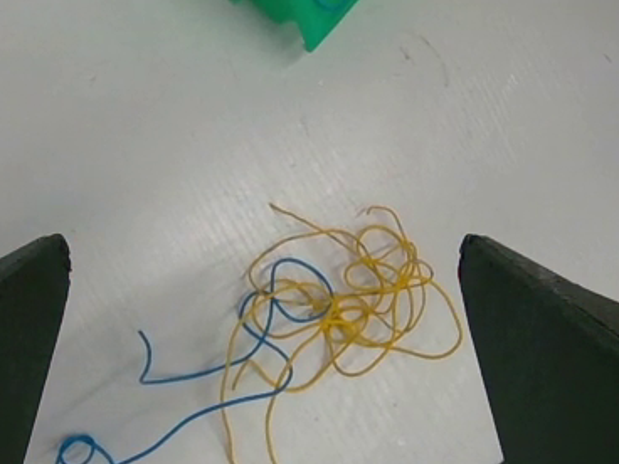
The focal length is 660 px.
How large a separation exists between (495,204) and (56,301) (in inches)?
12.47

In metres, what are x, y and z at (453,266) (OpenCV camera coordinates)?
(0.084, 0.020, 0.397)

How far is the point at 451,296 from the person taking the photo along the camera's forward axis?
0.396m

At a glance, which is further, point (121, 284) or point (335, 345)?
point (335, 345)

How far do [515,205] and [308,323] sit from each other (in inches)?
5.83

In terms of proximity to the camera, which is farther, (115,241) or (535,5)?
(535,5)

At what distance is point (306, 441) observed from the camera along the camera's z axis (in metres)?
0.369

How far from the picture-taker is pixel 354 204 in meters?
0.382

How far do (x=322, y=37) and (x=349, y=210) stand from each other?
9.8 cm

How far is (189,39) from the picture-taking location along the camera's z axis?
1.179ft

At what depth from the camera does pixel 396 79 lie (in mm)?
393

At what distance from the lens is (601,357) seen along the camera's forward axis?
0.090 m

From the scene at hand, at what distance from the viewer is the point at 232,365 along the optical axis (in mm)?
359

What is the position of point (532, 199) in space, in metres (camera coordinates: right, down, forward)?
(0.137, -0.021, 0.414)

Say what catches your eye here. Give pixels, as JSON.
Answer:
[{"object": "blue cable", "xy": [169, 379]}]

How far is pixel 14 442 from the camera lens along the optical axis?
11.9 cm

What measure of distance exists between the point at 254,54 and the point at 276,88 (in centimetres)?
2.3
